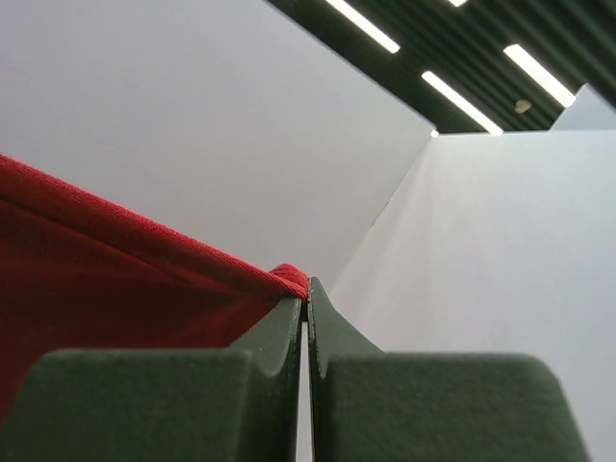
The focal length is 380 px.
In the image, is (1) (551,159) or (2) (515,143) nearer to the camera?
(1) (551,159)

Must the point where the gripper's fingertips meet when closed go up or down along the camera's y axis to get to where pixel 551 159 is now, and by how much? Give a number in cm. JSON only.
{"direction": "up", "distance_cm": 13.1}

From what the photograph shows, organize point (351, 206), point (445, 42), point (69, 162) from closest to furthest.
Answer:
point (69, 162) < point (351, 206) < point (445, 42)

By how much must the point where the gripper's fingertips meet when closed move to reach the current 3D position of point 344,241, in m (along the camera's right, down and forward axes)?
(0.080, -0.006, 0.684)

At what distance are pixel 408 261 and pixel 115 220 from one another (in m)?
0.613

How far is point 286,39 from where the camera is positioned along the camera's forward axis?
71.4cm

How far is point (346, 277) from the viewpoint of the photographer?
0.811 meters

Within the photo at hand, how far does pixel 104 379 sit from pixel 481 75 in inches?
140.04

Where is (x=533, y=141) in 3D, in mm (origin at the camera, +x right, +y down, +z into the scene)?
(361, -149, 599)

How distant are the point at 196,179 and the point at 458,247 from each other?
0.492 metres

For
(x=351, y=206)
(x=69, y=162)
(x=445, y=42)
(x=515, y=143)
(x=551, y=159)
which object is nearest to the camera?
(x=551, y=159)

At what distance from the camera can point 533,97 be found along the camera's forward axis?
3.062 m

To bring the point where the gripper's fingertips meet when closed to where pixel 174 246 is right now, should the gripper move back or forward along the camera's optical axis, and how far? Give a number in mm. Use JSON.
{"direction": "back", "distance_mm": 28}

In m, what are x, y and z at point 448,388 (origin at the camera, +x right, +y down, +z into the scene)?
(0.012, 0.013, 0.032)

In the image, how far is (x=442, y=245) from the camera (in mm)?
633

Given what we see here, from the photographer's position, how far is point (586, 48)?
2.657 meters

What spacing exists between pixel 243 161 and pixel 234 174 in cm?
3.2

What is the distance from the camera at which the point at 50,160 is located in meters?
0.680

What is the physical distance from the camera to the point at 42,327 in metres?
0.134

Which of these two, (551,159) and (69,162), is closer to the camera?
(551,159)

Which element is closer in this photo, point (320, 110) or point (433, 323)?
point (433, 323)

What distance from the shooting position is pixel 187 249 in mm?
122

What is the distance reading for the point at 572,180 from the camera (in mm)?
506

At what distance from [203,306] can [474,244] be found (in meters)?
0.531

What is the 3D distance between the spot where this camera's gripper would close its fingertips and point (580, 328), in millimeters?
394

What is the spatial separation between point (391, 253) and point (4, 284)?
2.174 ft

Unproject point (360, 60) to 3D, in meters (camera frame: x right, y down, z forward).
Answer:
(0.420, -1.411, 3.031)
